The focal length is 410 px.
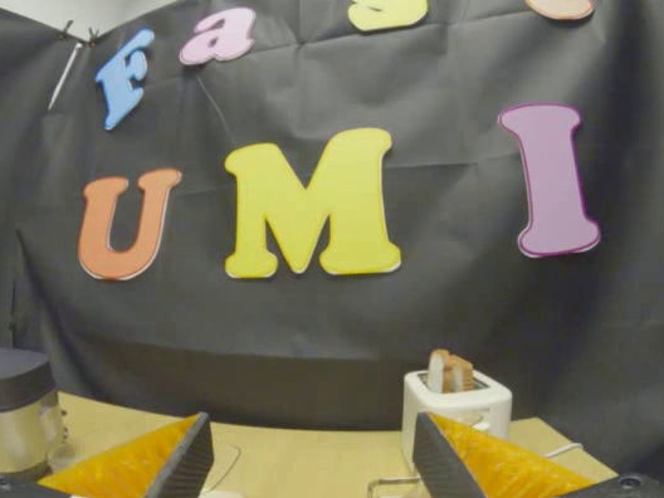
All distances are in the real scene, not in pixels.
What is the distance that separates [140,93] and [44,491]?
1215 mm

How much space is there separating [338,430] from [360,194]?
513 millimetres

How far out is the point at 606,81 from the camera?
0.603 m

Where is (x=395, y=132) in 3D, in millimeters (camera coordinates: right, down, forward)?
(122, -250, 749)

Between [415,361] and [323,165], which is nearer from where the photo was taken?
[415,361]

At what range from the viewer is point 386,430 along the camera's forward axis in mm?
712

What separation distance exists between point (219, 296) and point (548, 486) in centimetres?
78.4

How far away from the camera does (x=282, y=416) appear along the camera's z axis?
0.760 metres

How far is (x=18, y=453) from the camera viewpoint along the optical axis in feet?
1.050

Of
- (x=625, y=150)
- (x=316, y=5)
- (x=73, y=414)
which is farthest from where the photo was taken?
(x=316, y=5)

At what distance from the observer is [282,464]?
1.889 feet

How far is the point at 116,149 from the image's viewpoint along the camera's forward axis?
1000mm

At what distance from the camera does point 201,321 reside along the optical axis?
0.809 m

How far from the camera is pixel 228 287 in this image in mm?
808

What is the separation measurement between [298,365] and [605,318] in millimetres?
571

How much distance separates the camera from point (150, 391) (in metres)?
0.841

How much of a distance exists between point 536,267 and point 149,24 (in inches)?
54.58

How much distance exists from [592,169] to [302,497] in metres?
0.745

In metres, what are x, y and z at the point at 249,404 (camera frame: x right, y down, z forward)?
(-0.164, 0.356, 0.776)

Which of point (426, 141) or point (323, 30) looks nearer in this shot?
point (426, 141)

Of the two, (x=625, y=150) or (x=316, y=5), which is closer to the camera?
(x=625, y=150)

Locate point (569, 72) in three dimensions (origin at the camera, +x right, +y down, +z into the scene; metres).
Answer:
(0.459, -0.389, 0.634)

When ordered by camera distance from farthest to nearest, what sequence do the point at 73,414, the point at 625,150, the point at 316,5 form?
the point at 316,5, the point at 73,414, the point at 625,150
